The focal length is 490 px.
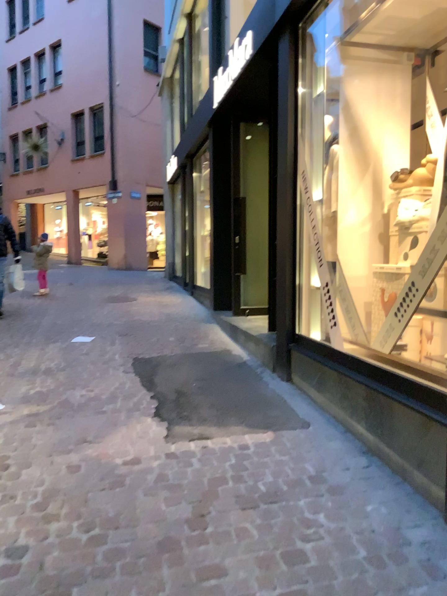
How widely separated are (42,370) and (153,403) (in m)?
1.25

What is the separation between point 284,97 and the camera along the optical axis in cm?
398

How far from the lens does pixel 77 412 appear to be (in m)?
3.33

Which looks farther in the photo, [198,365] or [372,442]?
[198,365]

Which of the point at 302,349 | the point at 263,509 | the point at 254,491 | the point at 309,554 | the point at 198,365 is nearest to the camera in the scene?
the point at 309,554

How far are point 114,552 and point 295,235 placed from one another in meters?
2.73

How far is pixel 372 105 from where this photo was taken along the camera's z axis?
410cm

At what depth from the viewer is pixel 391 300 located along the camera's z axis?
12.6 ft

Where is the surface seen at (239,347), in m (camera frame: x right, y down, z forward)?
(0.16, 0.53, 4.69)

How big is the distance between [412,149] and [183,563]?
3.63 metres

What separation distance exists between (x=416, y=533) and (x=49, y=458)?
1.88 metres

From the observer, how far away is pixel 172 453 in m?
2.72

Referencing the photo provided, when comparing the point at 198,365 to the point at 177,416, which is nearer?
the point at 177,416

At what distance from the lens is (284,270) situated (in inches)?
157

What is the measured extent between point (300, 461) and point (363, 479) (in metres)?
0.33

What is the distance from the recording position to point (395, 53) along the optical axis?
13.3ft

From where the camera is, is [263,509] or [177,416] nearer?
[263,509]

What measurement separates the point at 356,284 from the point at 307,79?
1.74m

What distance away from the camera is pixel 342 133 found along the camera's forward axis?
4.11 metres

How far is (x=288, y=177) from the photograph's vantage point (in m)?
3.90

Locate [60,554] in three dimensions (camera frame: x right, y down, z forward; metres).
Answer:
(-0.62, 1.01, 1.90)

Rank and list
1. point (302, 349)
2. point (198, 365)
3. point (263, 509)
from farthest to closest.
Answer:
point (198, 365)
point (302, 349)
point (263, 509)

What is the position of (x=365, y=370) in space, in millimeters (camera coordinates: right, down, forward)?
(831, 457, 2863)
